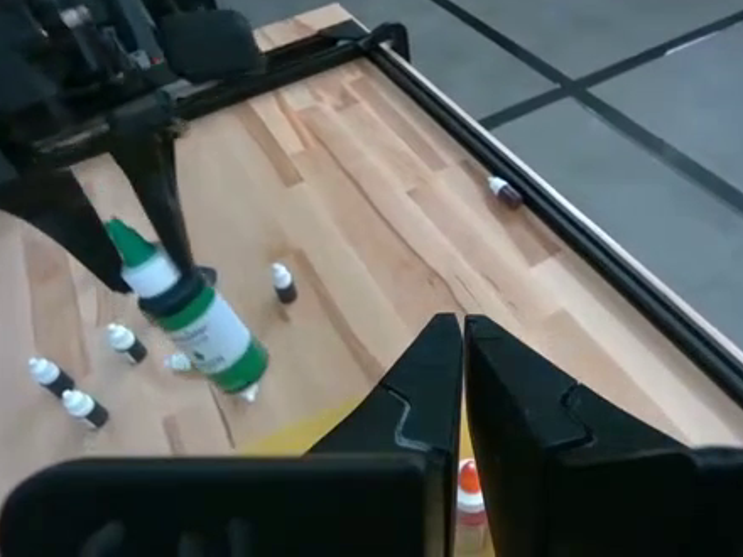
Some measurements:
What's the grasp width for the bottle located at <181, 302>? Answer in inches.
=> 1.2
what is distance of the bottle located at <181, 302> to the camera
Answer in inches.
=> 10.9
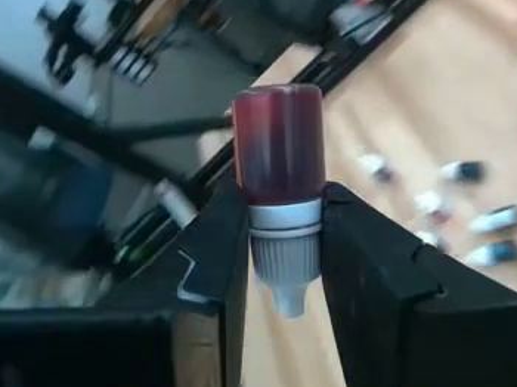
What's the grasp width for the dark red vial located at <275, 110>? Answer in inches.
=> 0.7
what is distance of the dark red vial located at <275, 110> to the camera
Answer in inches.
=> 3.8
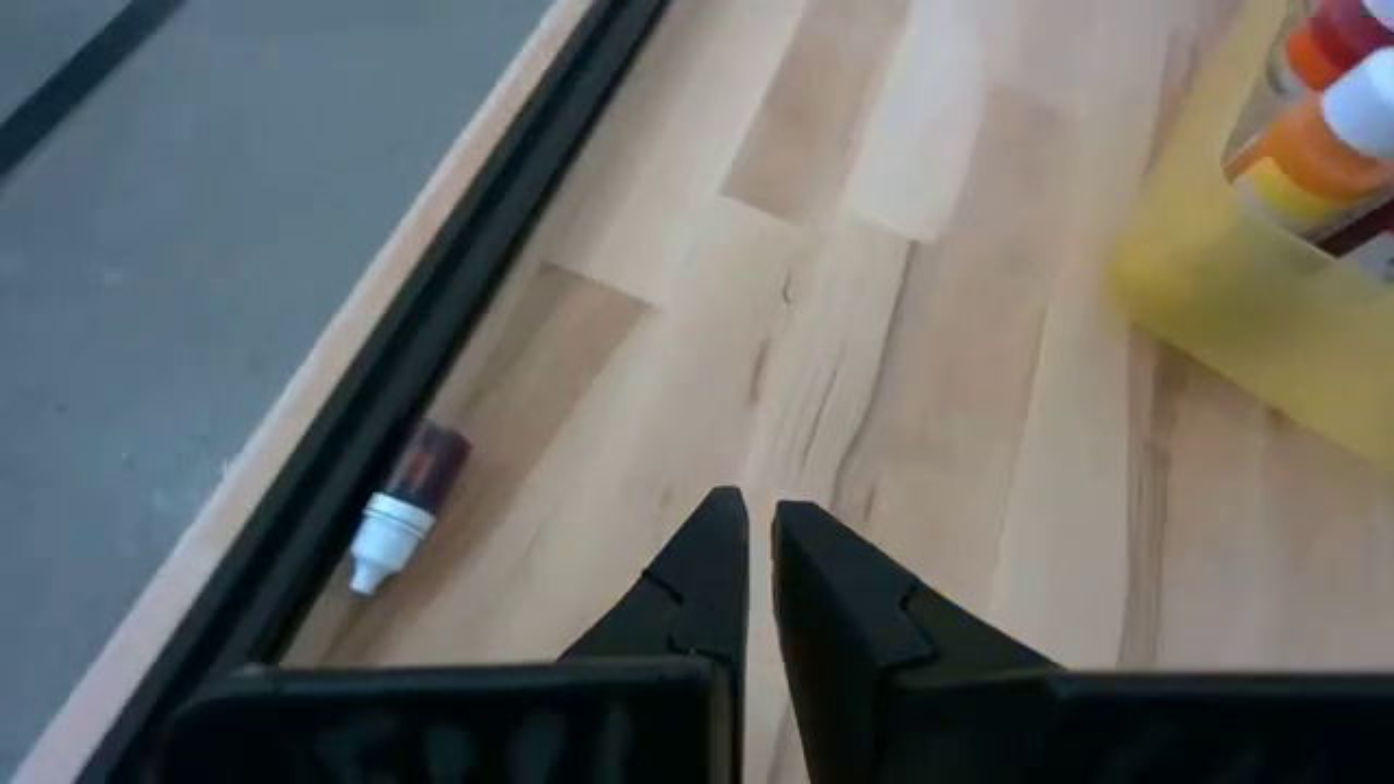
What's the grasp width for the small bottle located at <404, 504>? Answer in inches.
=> 0.7
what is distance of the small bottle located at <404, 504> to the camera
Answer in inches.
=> 7.5
